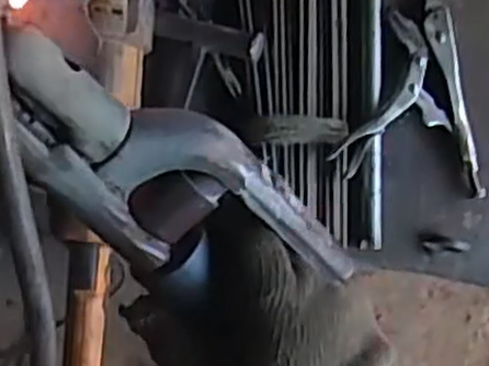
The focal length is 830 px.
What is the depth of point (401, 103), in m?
0.67
